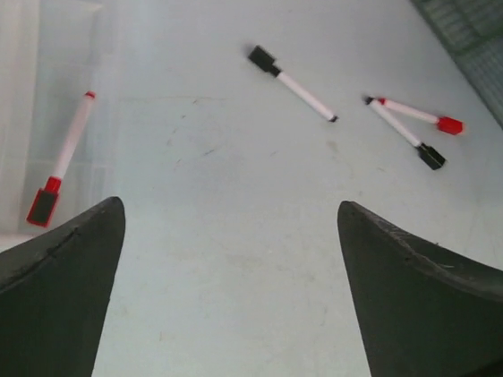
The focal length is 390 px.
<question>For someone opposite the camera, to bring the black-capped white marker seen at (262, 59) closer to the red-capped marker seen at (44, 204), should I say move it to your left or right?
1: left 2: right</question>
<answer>2</answer>
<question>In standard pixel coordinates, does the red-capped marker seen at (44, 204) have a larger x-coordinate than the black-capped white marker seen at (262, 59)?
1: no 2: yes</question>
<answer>1</answer>
